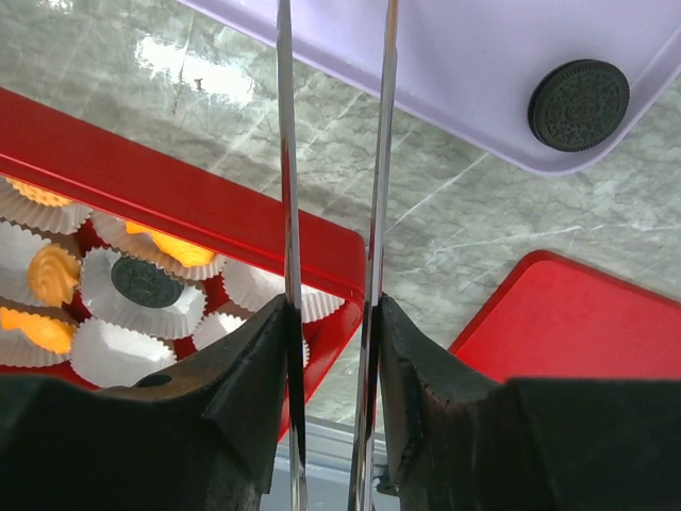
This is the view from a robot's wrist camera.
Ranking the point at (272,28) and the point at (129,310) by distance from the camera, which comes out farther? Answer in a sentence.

The point at (129,310) is the more distant one.

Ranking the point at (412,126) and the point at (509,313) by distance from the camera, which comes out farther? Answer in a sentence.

The point at (509,313) is the more distant one.

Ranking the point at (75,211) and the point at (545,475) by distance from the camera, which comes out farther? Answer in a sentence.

The point at (75,211) is the more distant one.

